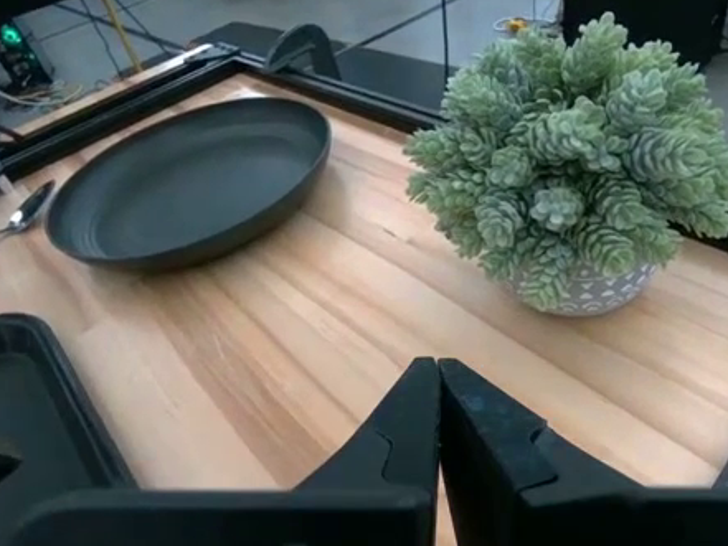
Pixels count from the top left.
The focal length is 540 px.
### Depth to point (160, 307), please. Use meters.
0.387

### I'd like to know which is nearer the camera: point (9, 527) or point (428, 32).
point (9, 527)

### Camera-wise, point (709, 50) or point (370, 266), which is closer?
point (370, 266)

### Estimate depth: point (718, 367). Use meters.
0.258

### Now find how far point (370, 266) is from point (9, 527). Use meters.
0.249

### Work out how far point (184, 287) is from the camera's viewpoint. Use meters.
0.397

